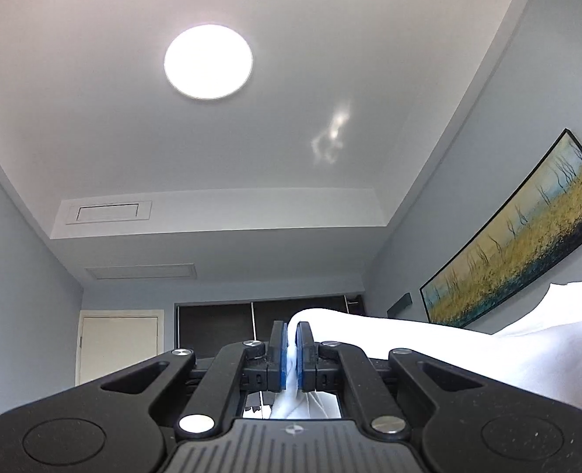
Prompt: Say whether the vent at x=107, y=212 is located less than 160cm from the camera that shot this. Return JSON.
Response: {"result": false}

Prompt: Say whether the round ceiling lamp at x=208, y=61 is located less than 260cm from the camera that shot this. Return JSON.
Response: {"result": true}

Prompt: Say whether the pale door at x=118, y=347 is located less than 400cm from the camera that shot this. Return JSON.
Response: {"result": true}

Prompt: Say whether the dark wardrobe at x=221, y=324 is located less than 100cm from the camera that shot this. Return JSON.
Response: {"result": false}

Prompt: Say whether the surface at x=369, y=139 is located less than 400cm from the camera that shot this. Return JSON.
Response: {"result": true}

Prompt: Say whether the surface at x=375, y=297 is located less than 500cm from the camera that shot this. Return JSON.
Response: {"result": true}

